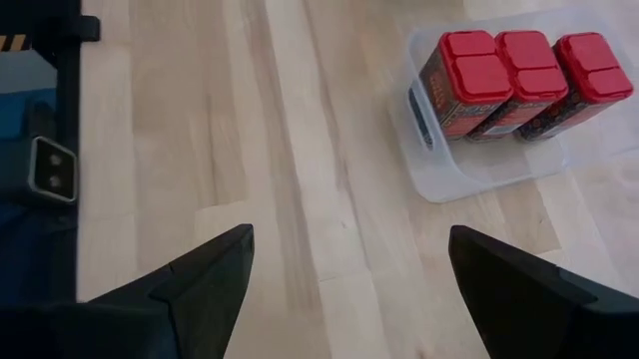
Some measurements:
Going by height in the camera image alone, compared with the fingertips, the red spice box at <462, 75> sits higher.
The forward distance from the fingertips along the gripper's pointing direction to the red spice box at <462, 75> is 16 centimeters.
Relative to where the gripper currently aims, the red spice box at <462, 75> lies 10 centimeters right and 4 centimeters up.
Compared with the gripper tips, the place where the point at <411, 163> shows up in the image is higher.
